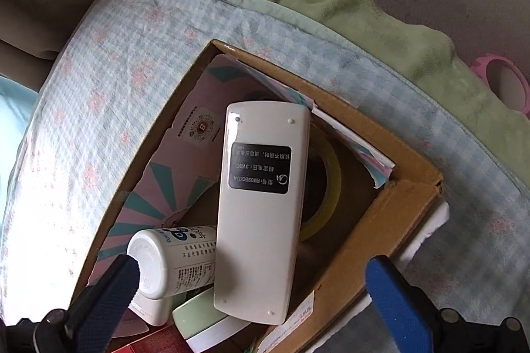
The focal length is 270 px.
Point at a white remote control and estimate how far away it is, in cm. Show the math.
Position in the image: (266, 137)
Endpoints: (219, 207), (300, 215)
Size in pixels = sqrt((300 - 219)**2 + (215 - 207)**2) = 81 px
Physical size ~ 5.5 cm
Depth = focal length * physical size / size in pixels = 270 * 5.5 / 81 = 18.3 cm
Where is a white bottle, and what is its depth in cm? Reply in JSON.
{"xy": [176, 258], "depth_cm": 16.2}
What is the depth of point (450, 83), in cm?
18.7
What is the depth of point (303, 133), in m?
0.16
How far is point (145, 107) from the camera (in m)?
0.32
